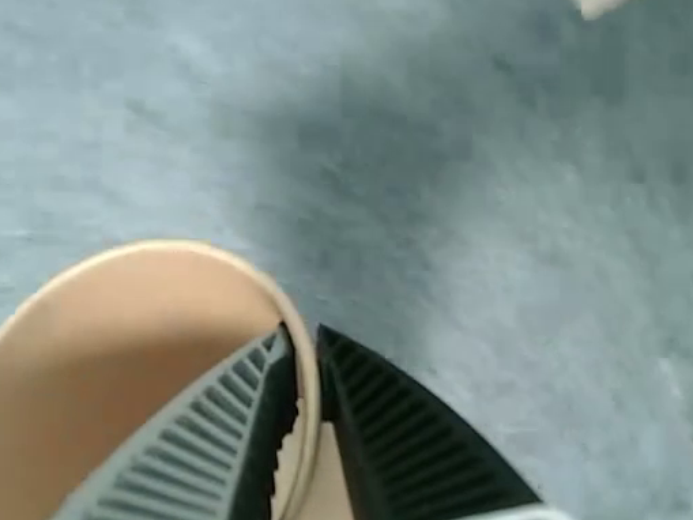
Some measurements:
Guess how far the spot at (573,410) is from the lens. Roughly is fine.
roughly 0.21 metres
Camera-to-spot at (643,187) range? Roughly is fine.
roughly 0.19 metres
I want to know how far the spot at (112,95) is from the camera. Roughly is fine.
roughly 0.19 metres
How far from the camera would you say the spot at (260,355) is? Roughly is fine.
roughly 0.12 metres
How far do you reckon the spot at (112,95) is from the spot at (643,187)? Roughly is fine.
roughly 0.16 metres
